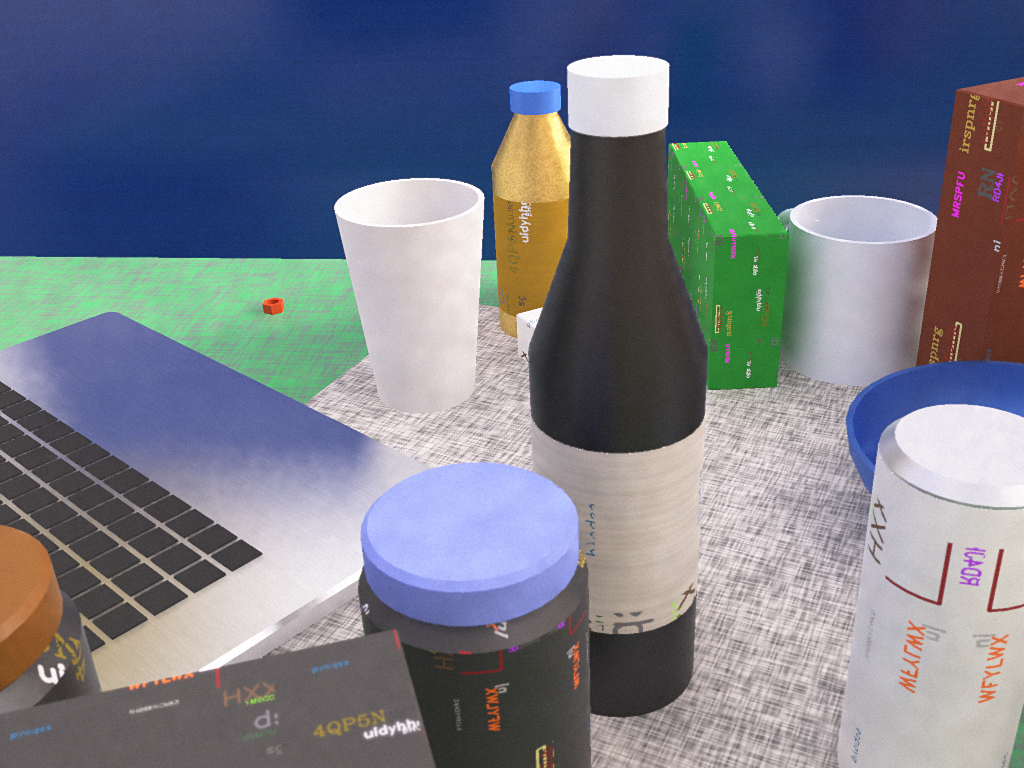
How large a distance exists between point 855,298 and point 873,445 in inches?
4.35

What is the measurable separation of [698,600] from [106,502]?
28.4cm

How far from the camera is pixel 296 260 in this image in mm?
834

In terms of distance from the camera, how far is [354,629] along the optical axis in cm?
45.6

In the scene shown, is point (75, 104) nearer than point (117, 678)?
No

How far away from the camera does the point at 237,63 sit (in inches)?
37.25

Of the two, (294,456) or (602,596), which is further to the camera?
(294,456)

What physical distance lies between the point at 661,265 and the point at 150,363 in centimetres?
41.5

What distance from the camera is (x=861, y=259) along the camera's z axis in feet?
1.923

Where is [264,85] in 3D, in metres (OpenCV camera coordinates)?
(-0.216, -0.260, 0.952)

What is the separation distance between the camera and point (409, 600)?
28.2 centimetres

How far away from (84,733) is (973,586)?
0.234m

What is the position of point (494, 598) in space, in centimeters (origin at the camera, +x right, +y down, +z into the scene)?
(-0.4, 5.5, 27.8)

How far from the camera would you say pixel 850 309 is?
1.971 ft

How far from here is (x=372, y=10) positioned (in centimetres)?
91.0

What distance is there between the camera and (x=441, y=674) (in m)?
0.287

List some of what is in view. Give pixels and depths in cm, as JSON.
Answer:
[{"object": "bottle", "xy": [530, 199], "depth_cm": 64.6}, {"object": "cup", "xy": [416, 286], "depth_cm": 57.0}]

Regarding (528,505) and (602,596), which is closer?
(528,505)
